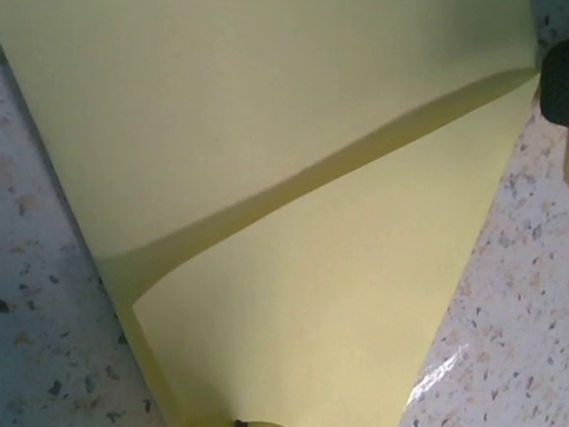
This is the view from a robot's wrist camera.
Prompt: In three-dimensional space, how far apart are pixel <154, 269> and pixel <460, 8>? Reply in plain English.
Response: A string stretched from pixel <154, 269> to pixel <460, 8> would measure 7.8 cm.

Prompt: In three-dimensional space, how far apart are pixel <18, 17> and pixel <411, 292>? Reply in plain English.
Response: A string stretched from pixel <18, 17> to pixel <411, 292> would measure 8.9 cm.

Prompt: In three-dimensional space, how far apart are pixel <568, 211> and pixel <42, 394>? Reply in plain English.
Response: A string stretched from pixel <568, 211> to pixel <42, 394> would measure 12.6 cm.

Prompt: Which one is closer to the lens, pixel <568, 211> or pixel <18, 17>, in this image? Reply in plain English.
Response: In the comparison between pixel <568, 211> and pixel <18, 17>, the closer to the camera is pixel <18, 17>.

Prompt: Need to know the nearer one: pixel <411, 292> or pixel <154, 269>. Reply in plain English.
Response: Depth-wise, of pixel <411, 292> and pixel <154, 269>, the nearer is pixel <154, 269>.

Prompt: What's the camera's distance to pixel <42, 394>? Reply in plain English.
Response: In this image, the depth of pixel <42, 394> is roughly 8.2 cm.

